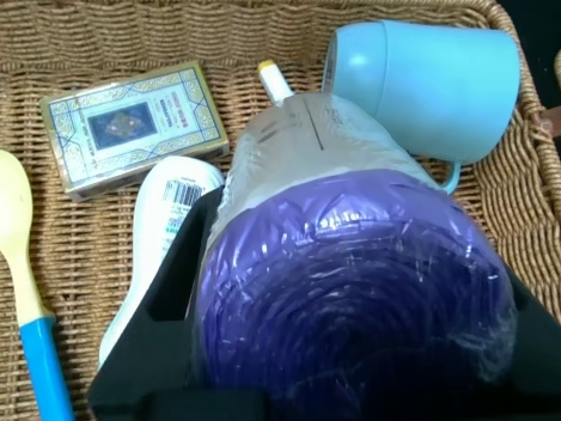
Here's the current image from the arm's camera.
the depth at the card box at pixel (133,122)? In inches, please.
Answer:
9.1 inches
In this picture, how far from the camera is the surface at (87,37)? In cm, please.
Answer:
23.6 centimetres
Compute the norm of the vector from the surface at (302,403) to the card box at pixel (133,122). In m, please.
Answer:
0.207 metres
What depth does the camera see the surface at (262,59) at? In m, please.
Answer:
0.270 metres
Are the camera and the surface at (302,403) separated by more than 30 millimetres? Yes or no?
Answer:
yes
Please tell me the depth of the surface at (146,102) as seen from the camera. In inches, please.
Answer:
9.3 inches
